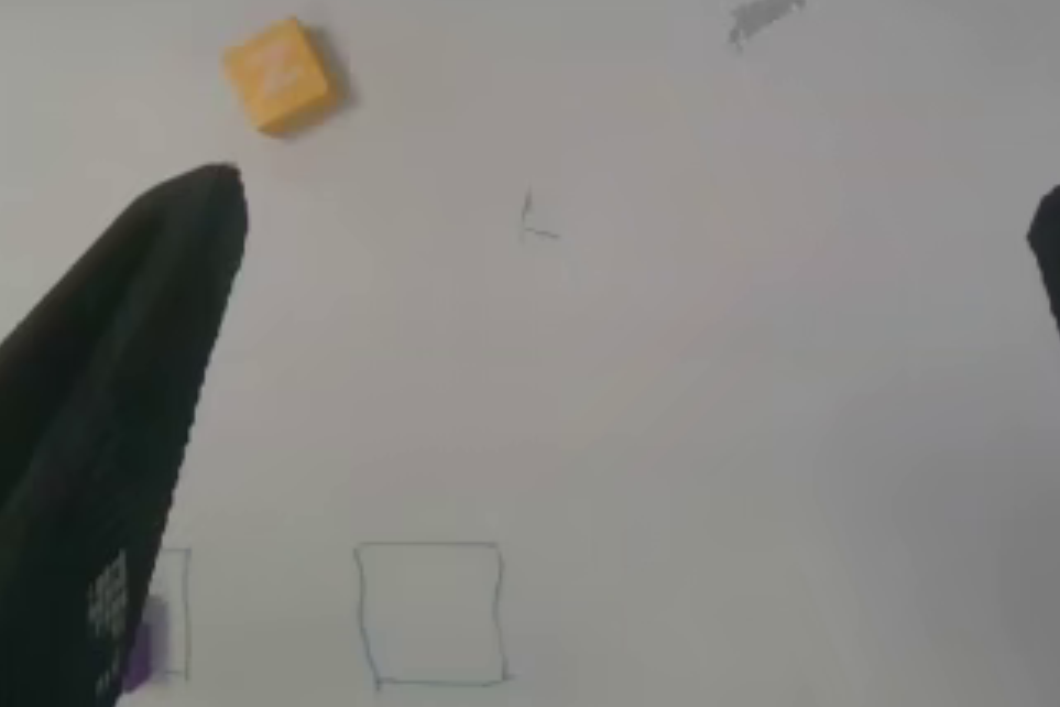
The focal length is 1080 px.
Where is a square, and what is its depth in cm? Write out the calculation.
Position in the image: (424, 579)
Edges: (432, 543), (432, 685)
Span in the image = 685 - 543 = 142 px
Real span ~ 4.8 cm
Depth = focal length * real span / span in the image = 1080 * 4.8 / 142 = 36.5 cm
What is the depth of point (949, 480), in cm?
35.5
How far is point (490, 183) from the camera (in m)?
0.37
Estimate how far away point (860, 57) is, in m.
0.36
